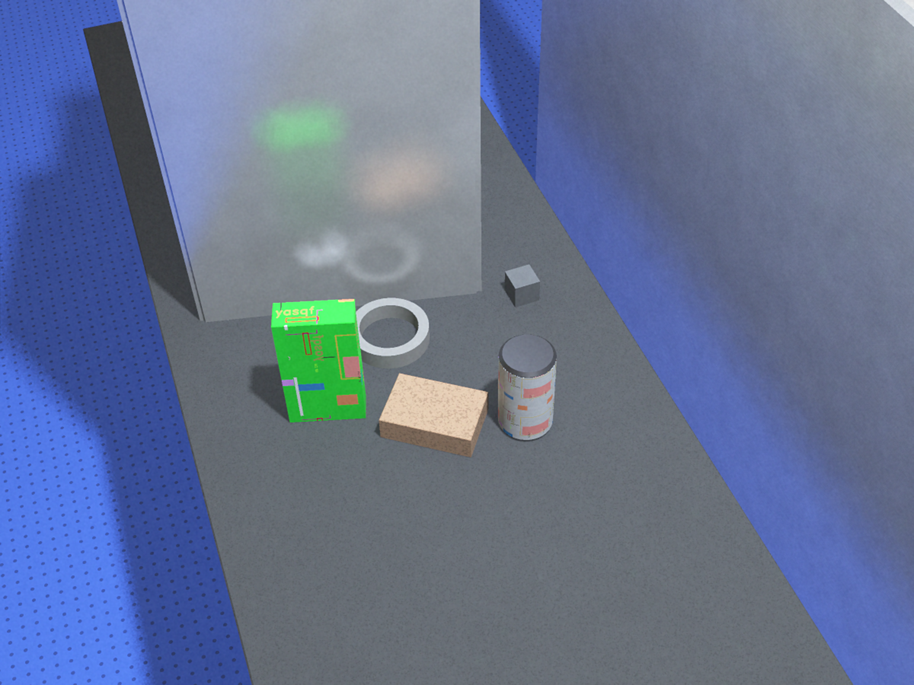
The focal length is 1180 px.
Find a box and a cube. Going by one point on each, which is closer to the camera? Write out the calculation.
Box: at (434, 415), depth ≈ 139.4 cm
Cube: at (522, 285), depth ≈ 153.6 cm
Compare the depths: 139.4 < 153.6
Answer: box
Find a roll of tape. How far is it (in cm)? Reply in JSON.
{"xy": [395, 353], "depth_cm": 147.5}
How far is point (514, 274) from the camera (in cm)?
155.1
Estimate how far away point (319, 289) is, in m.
1.536
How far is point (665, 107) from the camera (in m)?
1.933
